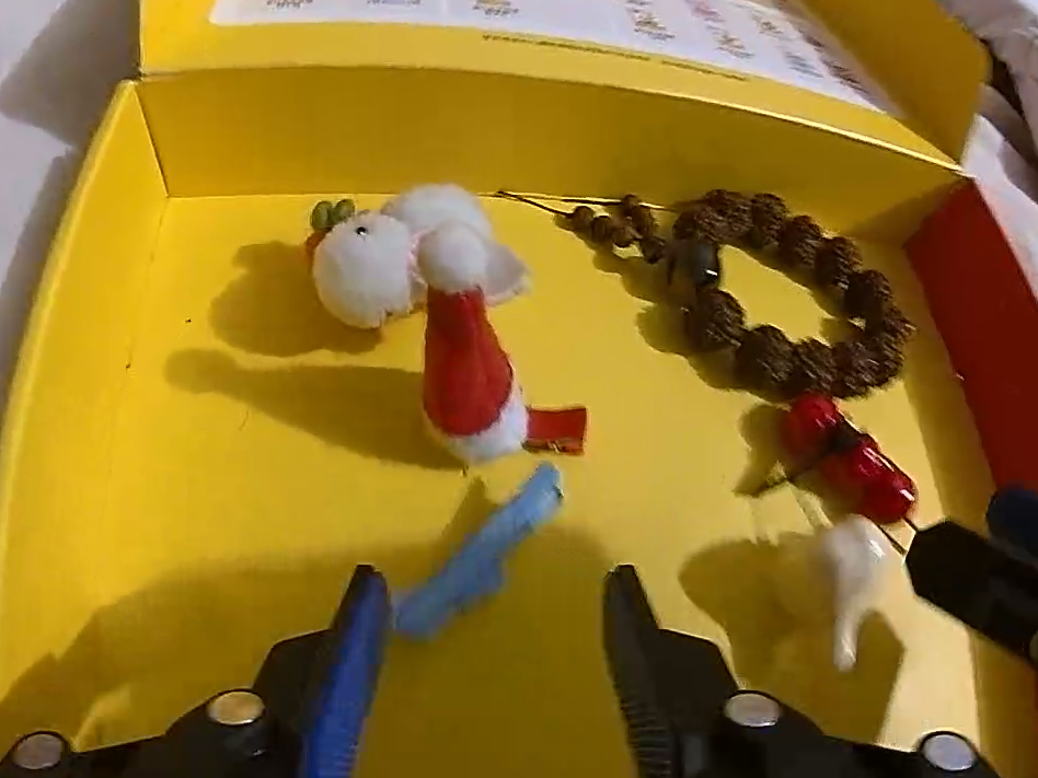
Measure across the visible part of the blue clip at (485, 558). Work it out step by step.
Actual size ≈ 5.7 cm
Opposite edges: (402, 637), (562, 487)
Size in pixels = √((562 - 402)² + (637 - 487)²) = 219 px
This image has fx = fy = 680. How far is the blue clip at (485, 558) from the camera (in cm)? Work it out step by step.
Distance = focal length × actual size / size in pixels = 680 × 5.7 / 219 = 17.7 cm
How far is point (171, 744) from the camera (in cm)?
7.0
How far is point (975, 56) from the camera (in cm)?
20.1
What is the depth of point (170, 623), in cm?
15.6
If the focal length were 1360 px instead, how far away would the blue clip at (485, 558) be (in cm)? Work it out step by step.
Distance = focal length × actual size / size in pixels = 1360 × 5.7 / 219 = 35.4 cm
